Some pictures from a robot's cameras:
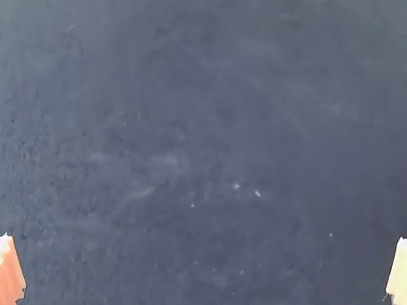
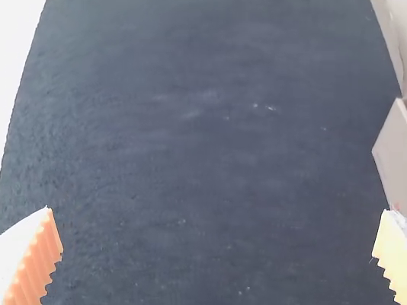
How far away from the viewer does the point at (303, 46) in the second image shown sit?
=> 51.2 centimeters
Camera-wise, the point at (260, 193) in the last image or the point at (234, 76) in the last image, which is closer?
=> the point at (260, 193) in the last image
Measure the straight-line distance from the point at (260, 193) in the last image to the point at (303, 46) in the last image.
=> 22.2 centimeters
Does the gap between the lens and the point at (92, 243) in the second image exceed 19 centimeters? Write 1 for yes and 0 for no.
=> 1
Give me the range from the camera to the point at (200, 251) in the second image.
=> 36.4 centimeters
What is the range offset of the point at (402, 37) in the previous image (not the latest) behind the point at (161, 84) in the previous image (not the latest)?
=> 6.5 centimeters
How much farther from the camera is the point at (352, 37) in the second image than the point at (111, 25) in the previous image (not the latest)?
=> 10.1 centimeters
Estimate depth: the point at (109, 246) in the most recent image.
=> 36.7 centimeters
